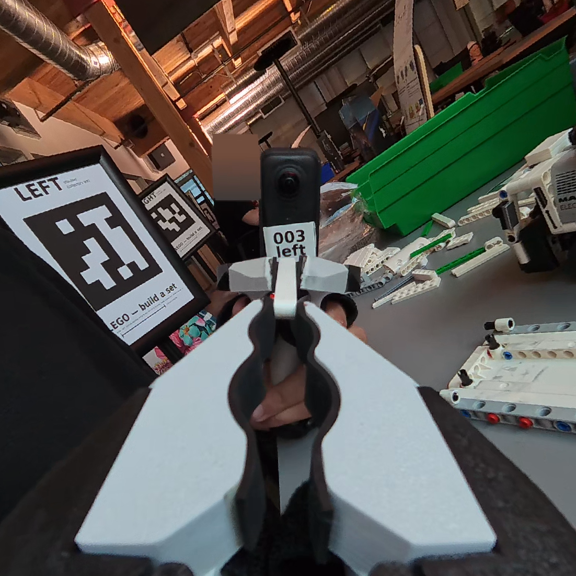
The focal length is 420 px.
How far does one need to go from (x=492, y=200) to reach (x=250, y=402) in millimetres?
474

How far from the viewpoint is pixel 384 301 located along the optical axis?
0.43 m

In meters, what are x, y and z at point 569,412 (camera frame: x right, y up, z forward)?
(0.120, -0.053, 0.173)

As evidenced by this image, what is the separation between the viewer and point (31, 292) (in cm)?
31.4

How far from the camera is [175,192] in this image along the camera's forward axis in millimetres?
1830

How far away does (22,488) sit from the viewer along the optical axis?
220 mm

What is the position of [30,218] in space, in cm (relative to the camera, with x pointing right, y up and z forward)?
(-35.0, 8.9, 59.3)

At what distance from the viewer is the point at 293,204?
12.58 inches

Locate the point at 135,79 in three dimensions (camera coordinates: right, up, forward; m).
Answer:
(-1.275, 1.706, 3.838)

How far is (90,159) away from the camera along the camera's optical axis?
703mm

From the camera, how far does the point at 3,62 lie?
3759mm

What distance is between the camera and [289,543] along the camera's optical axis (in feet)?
0.66

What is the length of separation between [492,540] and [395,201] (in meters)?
0.57

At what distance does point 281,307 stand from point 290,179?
0.19m

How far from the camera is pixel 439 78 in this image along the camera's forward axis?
4302mm
